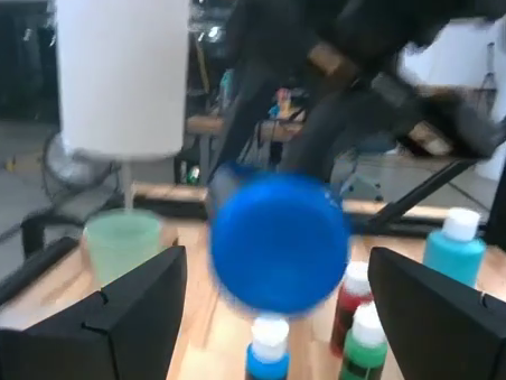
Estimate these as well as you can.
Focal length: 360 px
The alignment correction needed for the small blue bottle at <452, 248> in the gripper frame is 17cm to the right and 10cm down.
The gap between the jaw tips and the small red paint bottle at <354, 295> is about 27cm.
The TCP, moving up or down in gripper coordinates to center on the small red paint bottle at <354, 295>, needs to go 15cm down.
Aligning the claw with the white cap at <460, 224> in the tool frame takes 18cm to the right and 8cm down.
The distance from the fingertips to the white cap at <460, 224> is 29cm.
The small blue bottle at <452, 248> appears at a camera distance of 33cm.
